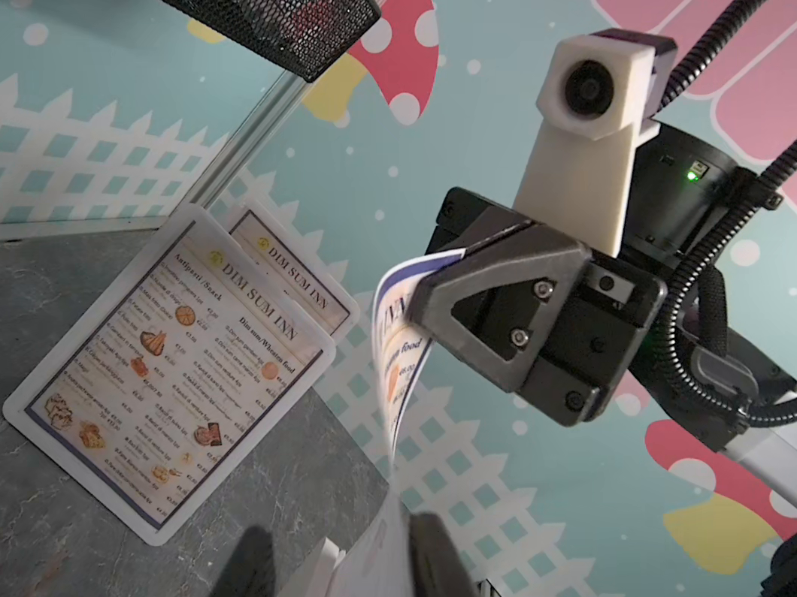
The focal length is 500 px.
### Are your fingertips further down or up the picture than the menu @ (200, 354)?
In the picture, the fingertips appear further down.

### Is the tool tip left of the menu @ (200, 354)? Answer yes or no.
no

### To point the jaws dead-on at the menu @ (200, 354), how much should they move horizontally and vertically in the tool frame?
It's 10.8 centimeters left and 15.4 centimeters down in the gripper's frame.

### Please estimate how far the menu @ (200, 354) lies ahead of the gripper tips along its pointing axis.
Around 27.1 centimeters forward.

